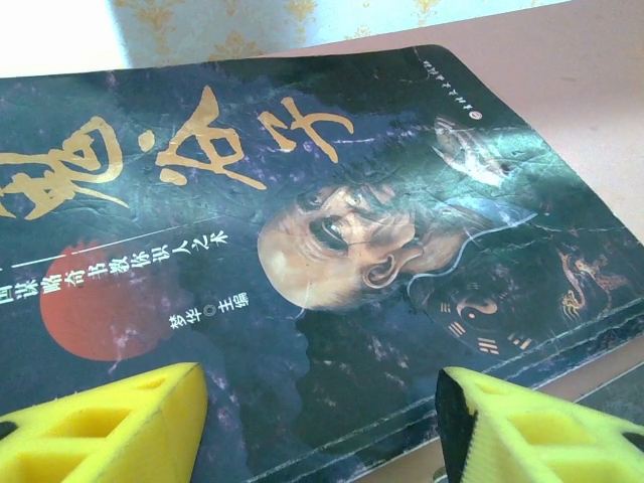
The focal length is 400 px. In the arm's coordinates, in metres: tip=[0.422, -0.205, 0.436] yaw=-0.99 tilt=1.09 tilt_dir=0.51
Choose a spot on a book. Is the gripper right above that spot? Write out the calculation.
Book: pixel (334, 228)
Spot straight below the gripper: (320, 393)
Gap right in the picture ~ 0.004 m
Gap up in the picture ~ 0.049 m
Picture right, in the arm's axes = (cos(yaw), sin(yaw)) = (cos(-0.99), sin(-0.99)) = (0.549, -0.836)
Picture up, in the arm's axes = (-sin(yaw), cos(yaw)) = (0.836, 0.549)
Move = gap right * picture right + gap up * picture up = 0.004 * (0.549, -0.836) + 0.049 * (0.836, 0.549) = (0.043, 0.024) m
New position = tip + move = (0.422, -0.205) + (0.043, 0.024) = (0.465, -0.181) m
Length of the move = sqrt(0.043**2 + 0.024**2) = 0.049 m
Lined up (within 0.02 m)? 0.049 >= 0.02, so no
